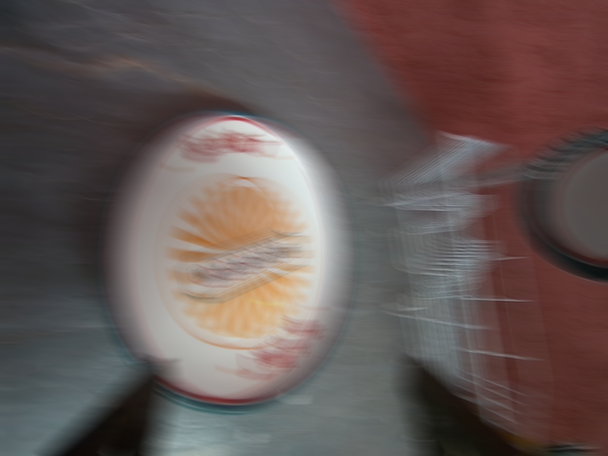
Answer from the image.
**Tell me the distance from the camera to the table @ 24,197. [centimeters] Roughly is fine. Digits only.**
12

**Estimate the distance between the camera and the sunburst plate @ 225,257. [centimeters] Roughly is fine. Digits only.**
19

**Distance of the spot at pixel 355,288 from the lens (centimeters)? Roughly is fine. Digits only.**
33

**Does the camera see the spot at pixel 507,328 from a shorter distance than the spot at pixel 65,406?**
Nope

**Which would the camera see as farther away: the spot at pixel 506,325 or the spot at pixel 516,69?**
spot at pixel 506,325

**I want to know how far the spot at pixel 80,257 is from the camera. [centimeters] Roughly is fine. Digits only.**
14

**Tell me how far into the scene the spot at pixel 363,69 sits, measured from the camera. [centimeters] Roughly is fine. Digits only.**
40

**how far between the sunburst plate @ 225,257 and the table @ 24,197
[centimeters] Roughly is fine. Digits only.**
11

